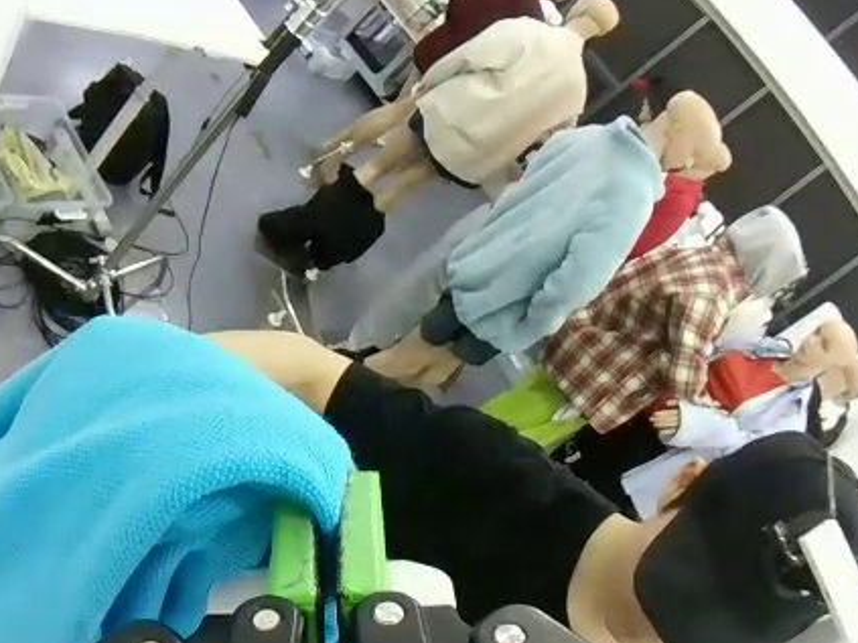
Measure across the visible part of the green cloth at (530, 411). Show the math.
Physical size ≈ 23.0 cm
Edges: (512, 388), (557, 445)
Size in the image = √((557 − 512)² + (445 − 388)²) = 73 px
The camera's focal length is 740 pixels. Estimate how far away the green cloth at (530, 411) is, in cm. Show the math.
Depth = focal length × physical size / size in the image = 740 × 23.0 / 73 = 233.2 cm
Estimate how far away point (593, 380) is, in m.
1.974
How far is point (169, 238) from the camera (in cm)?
268.8
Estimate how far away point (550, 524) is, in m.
0.633
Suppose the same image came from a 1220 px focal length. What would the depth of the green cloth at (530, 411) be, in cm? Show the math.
Depth = focal length × physical size / size in the image = 1220 × 23.0 / 73 = 384.4 cm
